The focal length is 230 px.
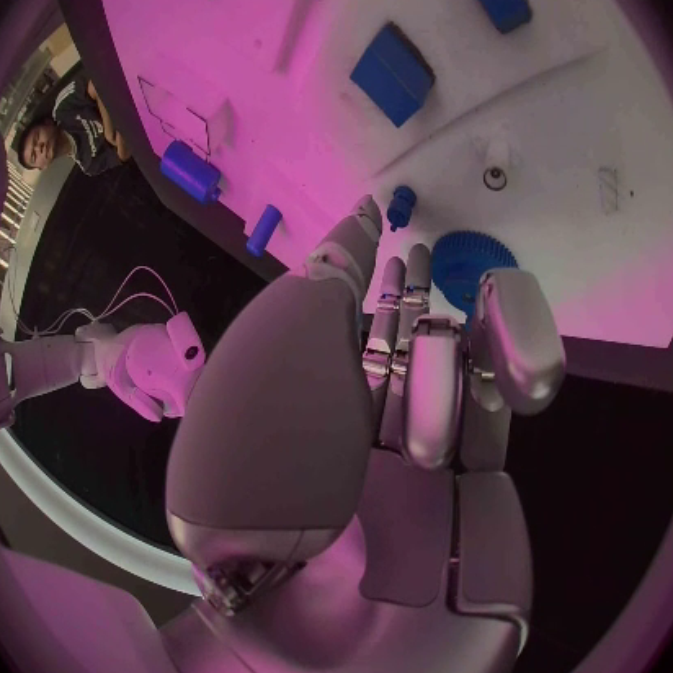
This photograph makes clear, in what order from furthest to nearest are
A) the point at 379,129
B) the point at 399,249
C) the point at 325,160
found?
the point at 399,249, the point at 325,160, the point at 379,129

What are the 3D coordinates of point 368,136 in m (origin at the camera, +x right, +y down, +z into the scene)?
(0.015, -0.075, 0.086)

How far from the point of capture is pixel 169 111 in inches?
4.04

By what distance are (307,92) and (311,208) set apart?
0.092 m

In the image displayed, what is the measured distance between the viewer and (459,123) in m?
0.062

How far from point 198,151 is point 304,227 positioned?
0.385 ft

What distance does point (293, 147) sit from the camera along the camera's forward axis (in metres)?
0.119

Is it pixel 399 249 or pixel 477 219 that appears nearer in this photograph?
pixel 477 219

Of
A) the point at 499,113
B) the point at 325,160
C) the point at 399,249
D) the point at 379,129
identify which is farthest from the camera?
the point at 399,249

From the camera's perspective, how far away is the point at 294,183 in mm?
151

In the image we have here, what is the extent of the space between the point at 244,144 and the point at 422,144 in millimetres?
132

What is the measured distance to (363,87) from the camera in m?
0.050

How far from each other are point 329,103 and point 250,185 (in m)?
0.134

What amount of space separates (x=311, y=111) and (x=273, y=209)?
0.318 feet

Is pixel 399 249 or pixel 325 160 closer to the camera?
pixel 325 160

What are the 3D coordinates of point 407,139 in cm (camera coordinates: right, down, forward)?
(3.1, -6.7, 7.7)

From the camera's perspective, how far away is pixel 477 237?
0.105m

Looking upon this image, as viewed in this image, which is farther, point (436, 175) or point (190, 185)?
point (190, 185)

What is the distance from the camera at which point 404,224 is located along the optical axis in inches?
4.30

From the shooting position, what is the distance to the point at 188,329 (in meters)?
0.247

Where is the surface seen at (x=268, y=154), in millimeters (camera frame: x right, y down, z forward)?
(-49, -105, 134)

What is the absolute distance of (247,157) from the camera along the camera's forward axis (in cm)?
14.8

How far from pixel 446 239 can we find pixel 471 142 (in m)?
0.059
